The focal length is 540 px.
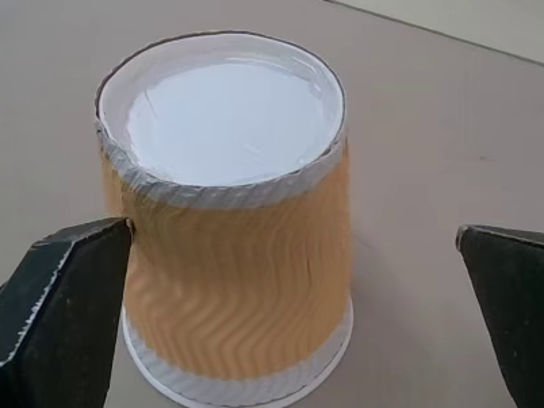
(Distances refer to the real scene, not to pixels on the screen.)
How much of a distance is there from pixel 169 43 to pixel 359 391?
10.4 cm

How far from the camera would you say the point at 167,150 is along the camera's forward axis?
0.337ft

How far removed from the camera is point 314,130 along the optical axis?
0.355 feet

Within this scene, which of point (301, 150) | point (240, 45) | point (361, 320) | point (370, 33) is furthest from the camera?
point (370, 33)

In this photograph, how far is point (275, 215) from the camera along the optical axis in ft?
0.367

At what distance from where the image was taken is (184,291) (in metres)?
0.118

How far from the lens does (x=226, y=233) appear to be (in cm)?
11.1

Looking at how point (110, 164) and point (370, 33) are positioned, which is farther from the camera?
point (370, 33)

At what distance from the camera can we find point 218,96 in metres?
0.115

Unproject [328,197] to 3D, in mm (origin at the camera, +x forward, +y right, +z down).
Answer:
(119, 12, -1)

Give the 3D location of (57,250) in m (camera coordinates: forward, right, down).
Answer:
(0.073, -0.030, 0.006)

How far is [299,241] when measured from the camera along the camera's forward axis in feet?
0.386

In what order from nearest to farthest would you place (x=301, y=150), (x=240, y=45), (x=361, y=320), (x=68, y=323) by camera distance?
(x=68, y=323) → (x=301, y=150) → (x=240, y=45) → (x=361, y=320)

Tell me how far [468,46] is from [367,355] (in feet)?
0.591

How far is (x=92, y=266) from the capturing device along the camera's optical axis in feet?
0.268

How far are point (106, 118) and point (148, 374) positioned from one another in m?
0.077

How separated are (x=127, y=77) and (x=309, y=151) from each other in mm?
44

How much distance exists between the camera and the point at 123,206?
11.1 centimetres

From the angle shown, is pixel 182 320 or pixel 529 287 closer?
pixel 529 287

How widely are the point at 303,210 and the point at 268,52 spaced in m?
0.039

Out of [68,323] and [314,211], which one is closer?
[68,323]

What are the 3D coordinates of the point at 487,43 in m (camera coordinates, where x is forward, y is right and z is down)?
(0.267, 0.107, -0.080)

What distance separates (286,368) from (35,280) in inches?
3.40
